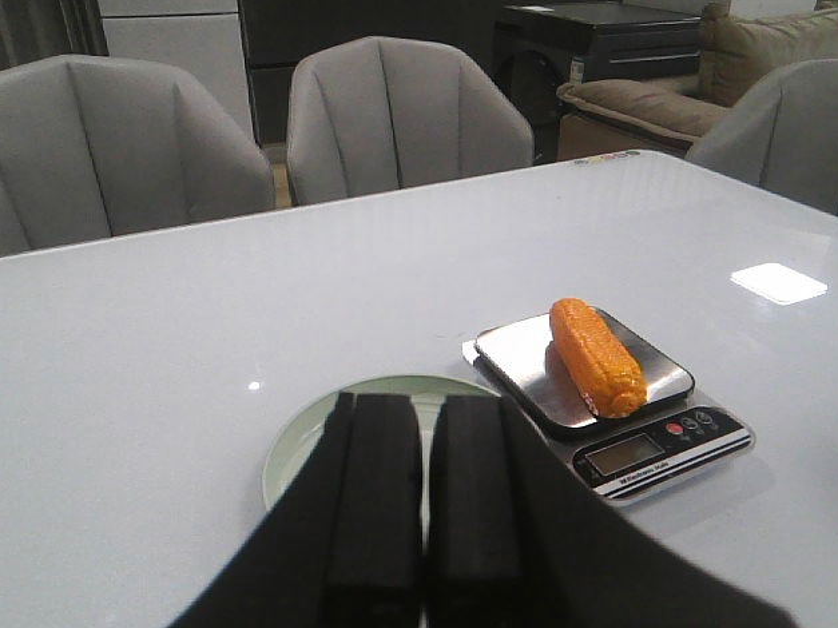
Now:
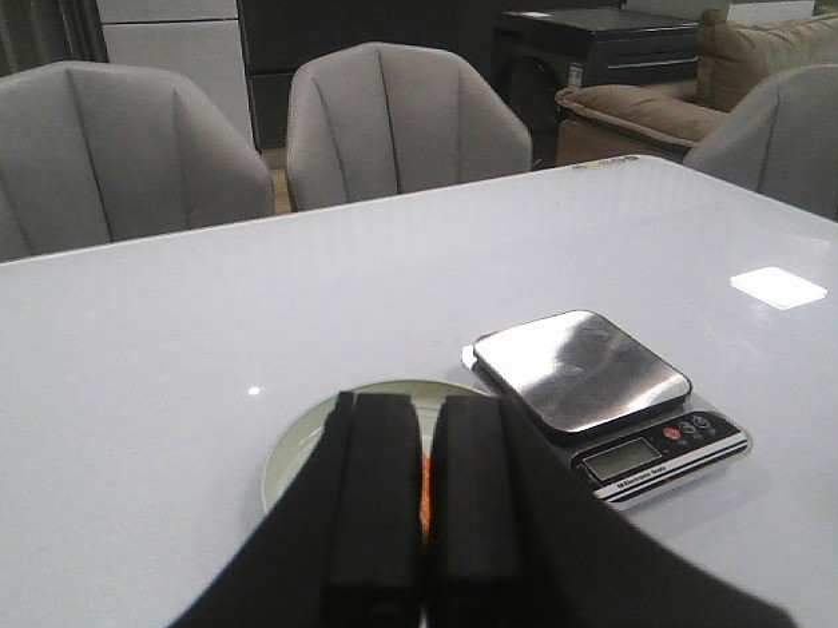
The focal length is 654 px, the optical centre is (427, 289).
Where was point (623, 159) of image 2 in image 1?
[625, 154]
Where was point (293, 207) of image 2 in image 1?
[293, 202]
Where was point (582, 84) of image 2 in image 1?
[583, 79]
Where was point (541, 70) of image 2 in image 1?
[543, 64]
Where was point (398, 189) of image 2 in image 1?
[399, 183]
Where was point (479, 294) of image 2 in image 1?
[480, 289]
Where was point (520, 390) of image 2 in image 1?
[522, 386]
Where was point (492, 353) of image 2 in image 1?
[494, 348]
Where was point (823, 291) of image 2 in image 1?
[824, 287]
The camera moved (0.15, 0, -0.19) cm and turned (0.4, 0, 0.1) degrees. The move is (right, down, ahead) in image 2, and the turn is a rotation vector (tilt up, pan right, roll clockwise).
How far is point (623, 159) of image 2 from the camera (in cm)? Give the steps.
Same point in image 1: (625, 154)
Lens distortion: small
Without the rotation = (625, 154) rotated by (-0.4, 0, -0.1) degrees = (624, 158)
Disparity in x = 624 − 623 = 1 px, too small to triangulate
Depth ≈ 114.0 cm
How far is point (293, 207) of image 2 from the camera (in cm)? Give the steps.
Same point in image 1: (293, 202)
Lens distortion: small
Without the rotation = (293, 202) rotated by (-0.4, 0, -0.1) degrees = (293, 207)
Disparity in x = 293 − 293 = 0 px, too small to triangulate
Depth ≈ 113.4 cm
